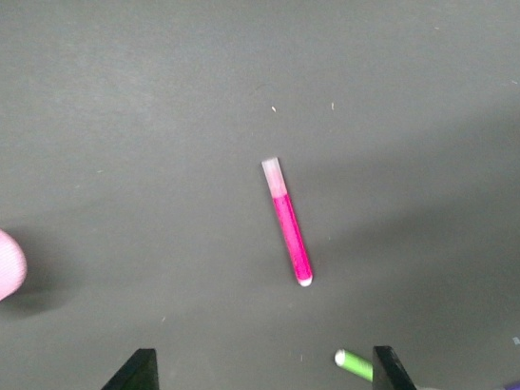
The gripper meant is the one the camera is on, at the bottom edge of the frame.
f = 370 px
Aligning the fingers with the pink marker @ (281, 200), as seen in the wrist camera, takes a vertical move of 0.08 m up.
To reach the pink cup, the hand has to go left.
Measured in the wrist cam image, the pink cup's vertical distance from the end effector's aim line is 0.01 m up.
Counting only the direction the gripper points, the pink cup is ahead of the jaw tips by 0.20 m.
